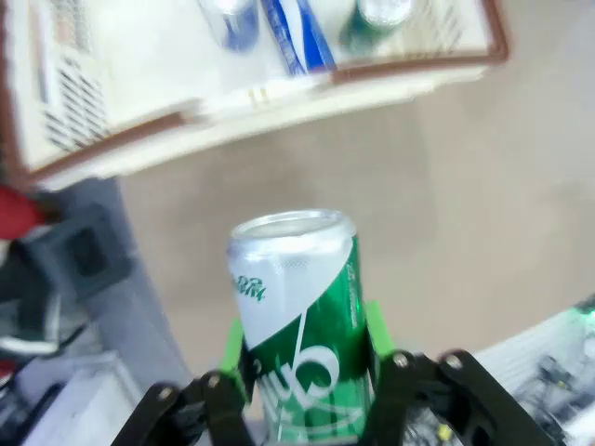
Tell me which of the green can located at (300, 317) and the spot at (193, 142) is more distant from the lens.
the spot at (193, 142)

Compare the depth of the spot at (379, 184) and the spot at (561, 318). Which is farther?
the spot at (561, 318)

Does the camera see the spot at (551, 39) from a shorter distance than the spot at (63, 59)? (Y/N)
N

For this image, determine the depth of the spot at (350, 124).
379 mm

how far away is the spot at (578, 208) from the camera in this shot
490 mm

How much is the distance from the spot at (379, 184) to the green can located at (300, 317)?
316 mm

